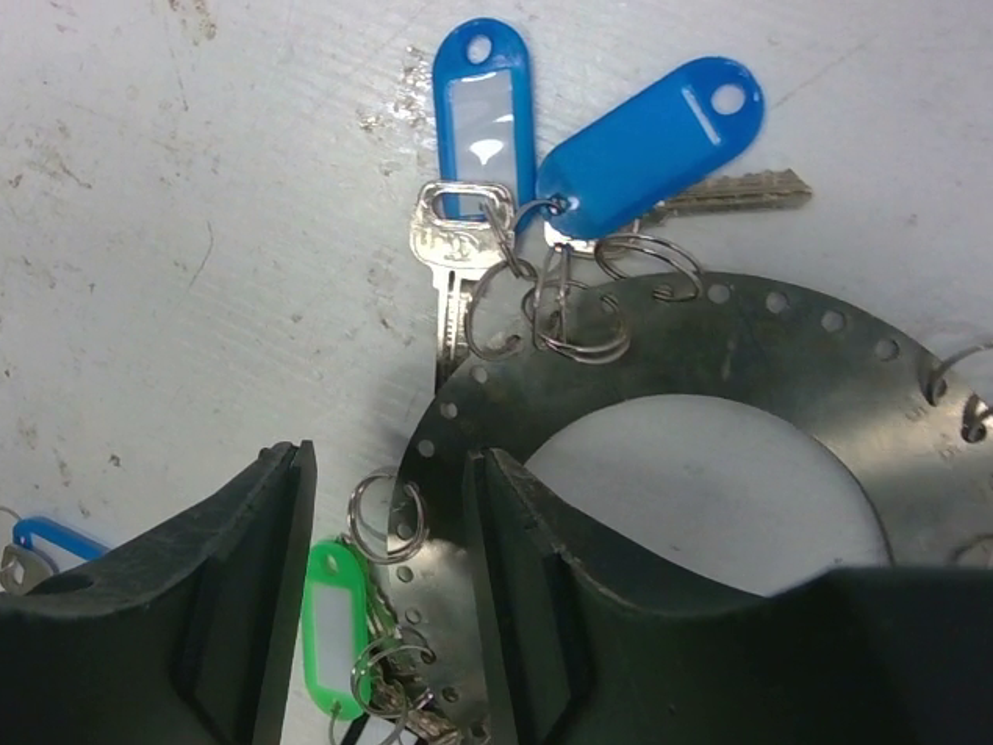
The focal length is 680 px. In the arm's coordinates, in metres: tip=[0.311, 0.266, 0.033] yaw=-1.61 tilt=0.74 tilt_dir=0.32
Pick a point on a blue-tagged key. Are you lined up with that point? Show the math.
Blue-tagged key: pixel (684, 125)
Spot straight below the gripper: (415, 431)
Error right in the image ≈ 0.057 m
Error up in the image ≈ 0.070 m
Image right, in the arm's axes = (cos(yaw), sin(yaw)) = (cos(-1.61), sin(-1.61)) = (-0.039, -0.999)
Image up, in the arm's axes = (-sin(yaw), cos(yaw)) = (0.999, -0.039)
Move = error right × image right + error up × image up = 0.057 × (-0.039, -0.999) + 0.070 × (0.999, -0.039) = (0.068, -0.060) m
New position = tip + move = (0.311, 0.266) + (0.068, -0.060) = (0.379, 0.206) m
Distance to move = √(0.068² + (-0.060)²) = 0.091 m
Lined up (within 0.02 m)? 0.091 ≥ 0.02, so no
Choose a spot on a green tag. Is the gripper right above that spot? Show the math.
Green tag: pixel (333, 579)
Spot straight below the gripper: (415, 431)
Error right in the image ≈ -0.022 m
Error up in the image ≈ -0.043 m
Image right, in the arm's axes = (cos(yaw), sin(yaw)) = (cos(-1.61), sin(-1.61)) = (-0.039, -0.999)
Image up, in the arm's axes = (-sin(yaw), cos(yaw)) = (0.999, -0.039)
Move = error right × image right + error up × image up = -0.022 × (-0.039, -0.999) + (-0.043) × (0.999, -0.039) = (-0.042, 0.024) m
New position = tip + move = (0.311, 0.266) + (-0.042, 0.024) = (0.269, 0.290) m
Distance to move = √((-0.042)² + 0.024²) = 0.048 m
Lined up (within 0.02 m)? 0.048 ≥ 0.02, so no
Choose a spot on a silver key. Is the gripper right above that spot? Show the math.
Silver key: pixel (452, 243)
Spot straight below the gripper: (415, 431)
Error right in the image ≈ 0.009 m
Error up in the image ≈ 0.046 m
Image right, in the arm's axes = (cos(yaw), sin(yaw)) = (cos(-1.61), sin(-1.61)) = (-0.039, -0.999)
Image up, in the arm's axes = (-sin(yaw), cos(yaw)) = (0.999, -0.039)
Move = error right × image right + error up × image up = 0.009 × (-0.039, -0.999) + 0.046 × (0.999, -0.039) = (0.046, -0.011) m
New position = tip + move = (0.311, 0.266) + (0.046, -0.011) = (0.357, 0.255) m
Distance to move = √(0.046² + (-0.011)²) = 0.047 m
Lined up (within 0.02 m)? 0.047 ≥ 0.02, so no
